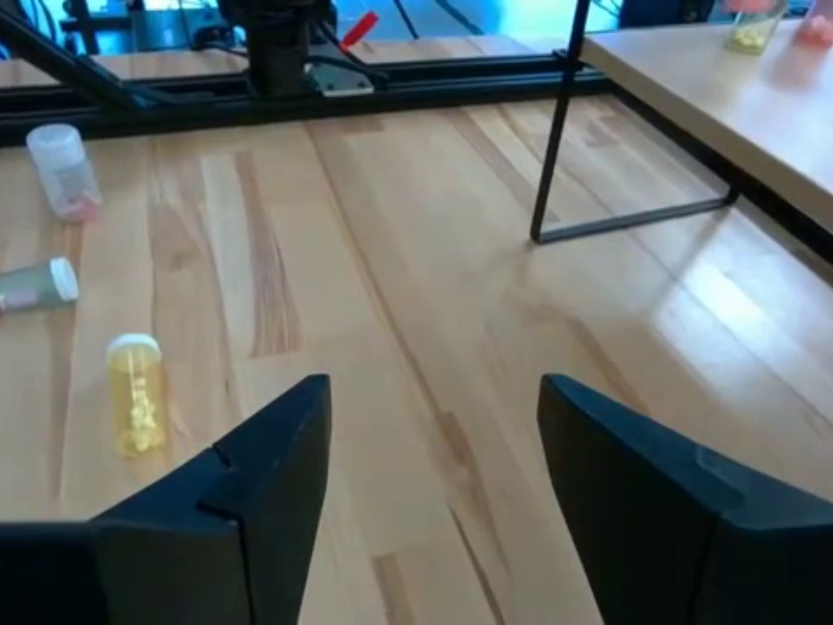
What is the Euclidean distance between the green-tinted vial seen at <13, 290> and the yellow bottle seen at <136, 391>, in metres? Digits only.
0.111

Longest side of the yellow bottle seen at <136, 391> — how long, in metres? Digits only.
0.063

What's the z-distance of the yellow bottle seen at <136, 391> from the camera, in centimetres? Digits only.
29.6

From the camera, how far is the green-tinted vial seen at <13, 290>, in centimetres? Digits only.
33.1

